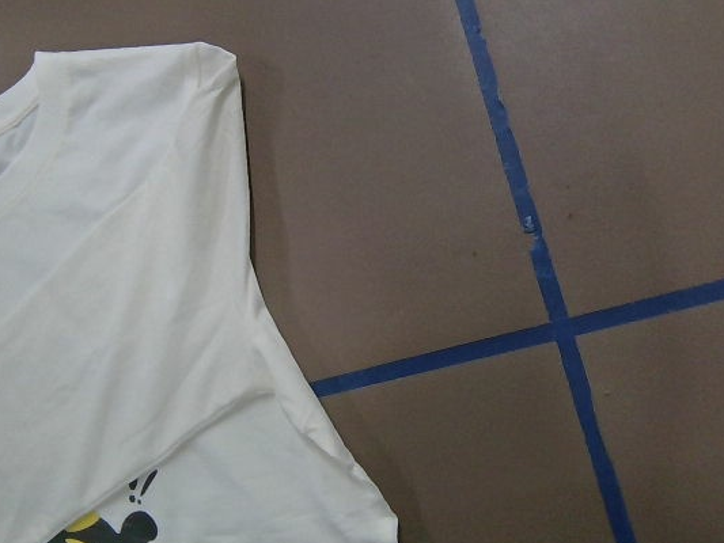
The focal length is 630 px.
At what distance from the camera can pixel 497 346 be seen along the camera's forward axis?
348 mm

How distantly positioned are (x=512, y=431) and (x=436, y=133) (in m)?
0.172

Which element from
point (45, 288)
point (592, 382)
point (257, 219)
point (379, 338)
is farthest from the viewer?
point (45, 288)

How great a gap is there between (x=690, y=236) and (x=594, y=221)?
0.154 ft

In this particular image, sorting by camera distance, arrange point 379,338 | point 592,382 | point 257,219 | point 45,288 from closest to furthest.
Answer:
point 592,382 → point 379,338 → point 257,219 → point 45,288

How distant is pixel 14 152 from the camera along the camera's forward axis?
0.441m

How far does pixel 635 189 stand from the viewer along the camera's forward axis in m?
0.335

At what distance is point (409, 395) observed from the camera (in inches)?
14.13

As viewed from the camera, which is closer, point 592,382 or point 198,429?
point 592,382

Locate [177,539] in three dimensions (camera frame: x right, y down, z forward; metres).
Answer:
(-0.114, 0.165, 0.387)

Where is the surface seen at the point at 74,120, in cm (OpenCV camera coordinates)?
(-20.1, -10.6, 42.9)

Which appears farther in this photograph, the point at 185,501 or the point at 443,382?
the point at 185,501

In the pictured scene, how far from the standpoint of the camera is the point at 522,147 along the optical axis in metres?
0.351

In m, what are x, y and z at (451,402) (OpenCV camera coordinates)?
(0.050, 0.073, 0.353)

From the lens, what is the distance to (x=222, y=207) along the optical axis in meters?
0.392

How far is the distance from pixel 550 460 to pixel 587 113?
0.616ft

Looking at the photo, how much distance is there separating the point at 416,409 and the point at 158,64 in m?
0.278

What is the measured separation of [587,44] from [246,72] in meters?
0.205

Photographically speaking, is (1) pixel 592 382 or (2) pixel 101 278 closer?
(1) pixel 592 382

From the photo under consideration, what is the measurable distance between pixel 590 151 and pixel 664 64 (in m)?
0.059

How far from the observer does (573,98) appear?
34.5 centimetres

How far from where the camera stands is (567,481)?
33.6cm

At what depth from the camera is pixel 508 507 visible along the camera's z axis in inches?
13.47
